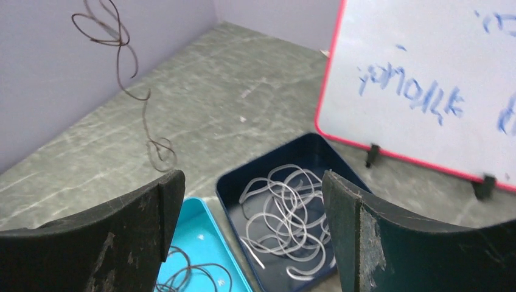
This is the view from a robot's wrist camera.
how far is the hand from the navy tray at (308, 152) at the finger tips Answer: 320 mm
